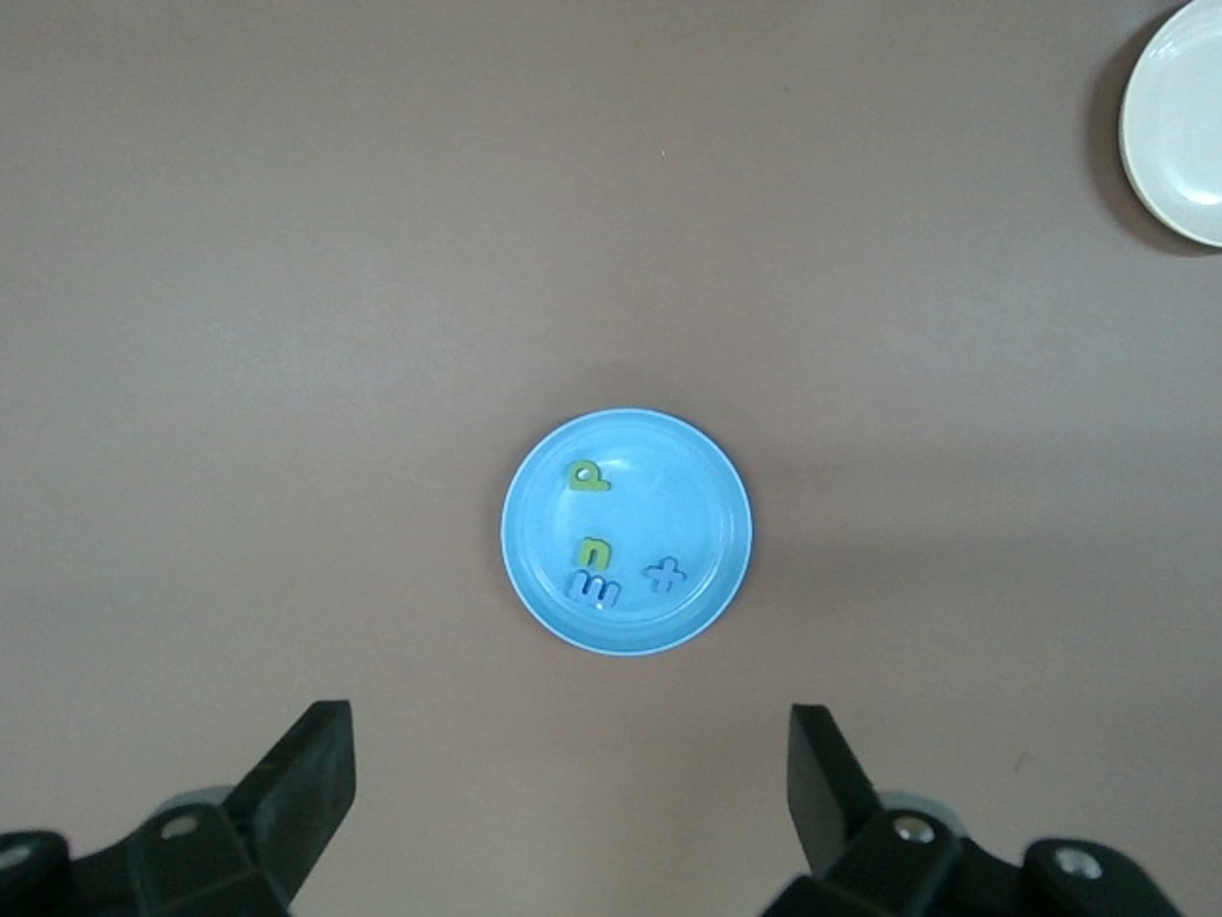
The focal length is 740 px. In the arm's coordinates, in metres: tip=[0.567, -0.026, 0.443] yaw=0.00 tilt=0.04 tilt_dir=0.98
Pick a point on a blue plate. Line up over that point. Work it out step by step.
Blue plate: pixel (625, 524)
Spot straight below the gripper: (593, 513)
Error right in the image: about 0.026 m
Error up in the image: about -0.010 m
Image right, in the arm's axes = (cos(yaw), sin(yaw)) = (cos(0.00), sin(0.00)) = (1.000, 0.000)
Image up, in the arm's axes = (-sin(yaw), cos(yaw)) = (0.000, 1.000)
Move = error right * image right + error up * image up = 0.026 * (1.000, 0.000) + (-0.010) * (0.000, 1.000) = (0.026, -0.010) m
Goal = tip + move = (0.567, -0.026) + (0.026, -0.010) = (0.593, -0.036) m
Distance to move = sqrt(0.026^2 + (-0.010)^2) = 0.028 m
Lined up already (within 0.02 m)? 0.028 >= 0.02, so no
